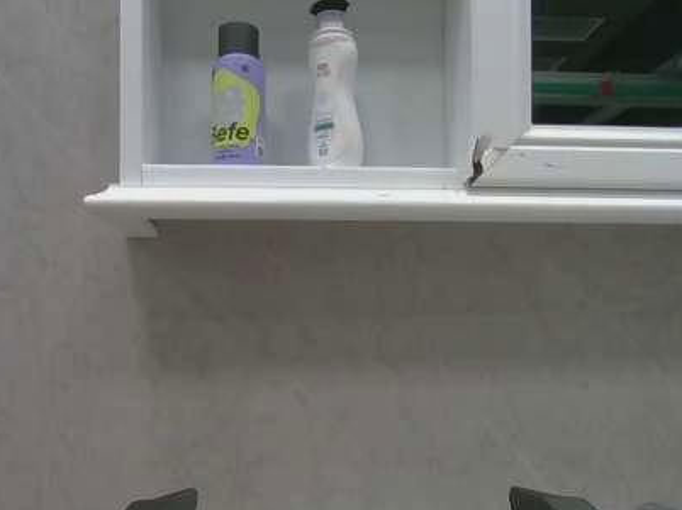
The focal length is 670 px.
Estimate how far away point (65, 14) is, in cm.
61.9
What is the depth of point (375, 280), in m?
0.63
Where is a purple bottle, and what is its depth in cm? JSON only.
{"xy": [240, 68], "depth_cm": 53.6}
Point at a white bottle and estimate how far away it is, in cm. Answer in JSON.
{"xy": [335, 51], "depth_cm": 54.6}
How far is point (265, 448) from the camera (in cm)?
62.7
